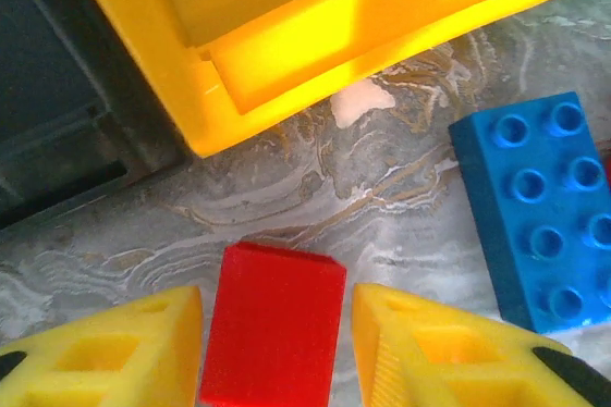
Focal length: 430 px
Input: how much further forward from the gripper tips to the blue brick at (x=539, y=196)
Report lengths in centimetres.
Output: 3.1 cm
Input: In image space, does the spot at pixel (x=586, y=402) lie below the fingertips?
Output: yes
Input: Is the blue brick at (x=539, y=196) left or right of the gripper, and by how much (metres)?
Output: 0.073 m right
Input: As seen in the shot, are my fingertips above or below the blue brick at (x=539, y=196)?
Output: below
